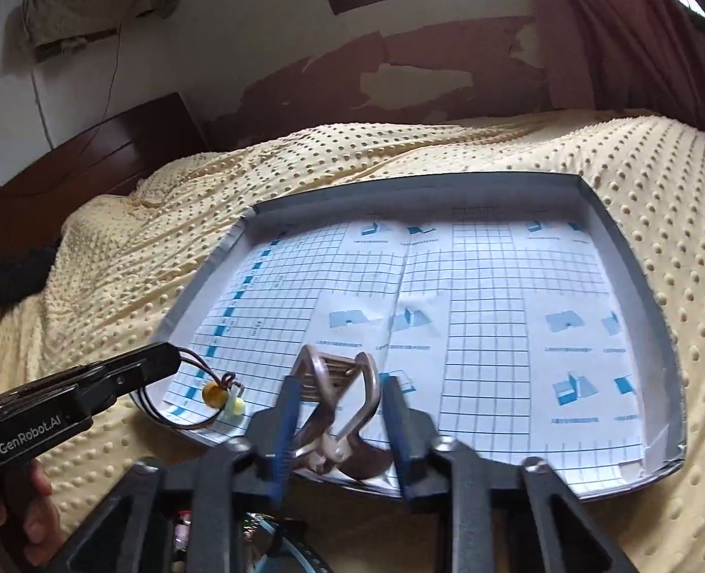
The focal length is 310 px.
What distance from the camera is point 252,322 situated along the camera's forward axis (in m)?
0.24

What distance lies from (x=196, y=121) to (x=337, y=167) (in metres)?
1.27

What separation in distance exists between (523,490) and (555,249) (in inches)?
7.94

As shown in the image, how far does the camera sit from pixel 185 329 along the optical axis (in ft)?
0.81

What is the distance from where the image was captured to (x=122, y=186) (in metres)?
0.96

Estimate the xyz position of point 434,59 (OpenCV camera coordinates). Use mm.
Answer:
(258, -702, 755)

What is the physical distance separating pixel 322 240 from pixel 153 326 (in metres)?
0.19

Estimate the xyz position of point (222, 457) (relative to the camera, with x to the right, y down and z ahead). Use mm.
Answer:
(-34, 44, 68)

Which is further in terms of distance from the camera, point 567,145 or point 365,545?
point 567,145

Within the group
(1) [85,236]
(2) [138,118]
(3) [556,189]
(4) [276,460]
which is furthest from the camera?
(2) [138,118]

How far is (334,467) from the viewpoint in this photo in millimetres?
117

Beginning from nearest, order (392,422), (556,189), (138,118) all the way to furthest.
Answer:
(392,422), (556,189), (138,118)

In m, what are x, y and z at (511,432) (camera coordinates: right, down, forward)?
(0.080, 0.070, 0.128)

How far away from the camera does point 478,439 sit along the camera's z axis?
0.13 metres

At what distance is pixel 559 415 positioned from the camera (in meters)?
0.12

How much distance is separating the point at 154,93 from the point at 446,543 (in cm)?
163.3

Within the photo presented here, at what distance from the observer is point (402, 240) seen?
0.26 m

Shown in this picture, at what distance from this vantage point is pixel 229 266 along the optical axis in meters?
0.30

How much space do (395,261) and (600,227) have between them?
0.17 metres

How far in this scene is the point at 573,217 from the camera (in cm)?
21.7

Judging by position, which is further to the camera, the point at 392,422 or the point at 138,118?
the point at 138,118

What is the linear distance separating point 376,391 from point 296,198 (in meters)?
0.24
